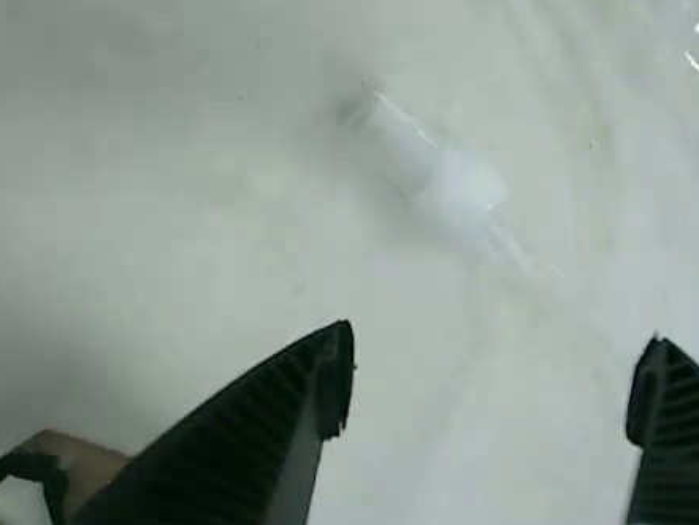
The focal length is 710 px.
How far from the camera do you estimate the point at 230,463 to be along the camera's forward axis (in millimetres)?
96

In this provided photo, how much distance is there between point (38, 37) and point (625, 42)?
0.512 ft

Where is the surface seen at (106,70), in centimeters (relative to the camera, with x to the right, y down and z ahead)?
(-6.2, -4.9, 18.5)

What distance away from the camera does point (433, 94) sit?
0.19 m

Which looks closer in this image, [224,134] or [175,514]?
[175,514]

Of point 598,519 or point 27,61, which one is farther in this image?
point 598,519

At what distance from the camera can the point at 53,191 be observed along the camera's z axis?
19.1 cm

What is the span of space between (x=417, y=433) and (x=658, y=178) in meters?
0.10

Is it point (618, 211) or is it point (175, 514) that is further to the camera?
point (618, 211)

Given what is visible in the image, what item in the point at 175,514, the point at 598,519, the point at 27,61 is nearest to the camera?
the point at 175,514

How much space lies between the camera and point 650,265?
0.21 m

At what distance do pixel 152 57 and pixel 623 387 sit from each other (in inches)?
6.60

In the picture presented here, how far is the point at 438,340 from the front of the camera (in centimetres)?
21.1

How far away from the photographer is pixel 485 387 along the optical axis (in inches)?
8.49

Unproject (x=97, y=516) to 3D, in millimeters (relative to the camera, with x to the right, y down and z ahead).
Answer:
(-29, 29, 87)

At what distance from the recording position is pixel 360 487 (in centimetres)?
21.9

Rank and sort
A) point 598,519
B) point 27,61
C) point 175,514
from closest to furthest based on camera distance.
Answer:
point 175,514 < point 27,61 < point 598,519

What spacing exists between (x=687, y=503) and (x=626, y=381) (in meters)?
0.14

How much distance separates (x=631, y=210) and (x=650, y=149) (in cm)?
1.8

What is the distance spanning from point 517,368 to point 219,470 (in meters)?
0.14

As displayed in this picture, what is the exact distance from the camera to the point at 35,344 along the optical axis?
19.9 cm

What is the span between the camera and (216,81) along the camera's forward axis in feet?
0.62

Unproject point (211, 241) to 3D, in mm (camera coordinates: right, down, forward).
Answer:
(-37, -6, 198)
